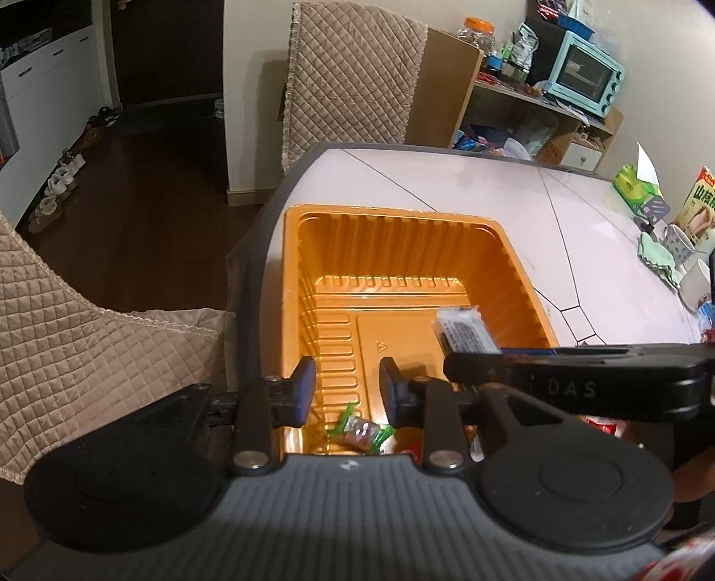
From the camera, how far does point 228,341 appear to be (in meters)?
0.290

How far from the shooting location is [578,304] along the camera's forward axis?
35.9cm

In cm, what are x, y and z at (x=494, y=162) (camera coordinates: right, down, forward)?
(27.8, -22.9, 56.3)

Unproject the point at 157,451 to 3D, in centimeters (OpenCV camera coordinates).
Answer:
(-4.1, 3.6, 5.6)

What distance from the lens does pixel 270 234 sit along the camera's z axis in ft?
1.140

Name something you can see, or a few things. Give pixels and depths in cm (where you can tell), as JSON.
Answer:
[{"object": "green-ended candy", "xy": [360, 431], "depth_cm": 21.6}, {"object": "orange plastic tray", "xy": [393, 224], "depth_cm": 29.7}, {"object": "green tissue box", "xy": [635, 188]}]

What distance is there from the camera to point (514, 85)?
3.011ft

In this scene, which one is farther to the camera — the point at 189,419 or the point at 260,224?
the point at 260,224

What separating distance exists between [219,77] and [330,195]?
244.3cm

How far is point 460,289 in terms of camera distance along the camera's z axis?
1.107ft

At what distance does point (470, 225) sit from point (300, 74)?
0.848m

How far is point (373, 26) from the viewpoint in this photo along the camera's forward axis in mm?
801

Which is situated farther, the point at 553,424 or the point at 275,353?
the point at 275,353

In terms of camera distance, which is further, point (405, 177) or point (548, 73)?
point (548, 73)

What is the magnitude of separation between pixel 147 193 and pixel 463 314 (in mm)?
1728

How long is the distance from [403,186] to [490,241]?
0.585ft

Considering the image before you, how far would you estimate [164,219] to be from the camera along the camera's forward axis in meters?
1.346

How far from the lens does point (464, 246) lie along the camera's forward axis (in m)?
0.321
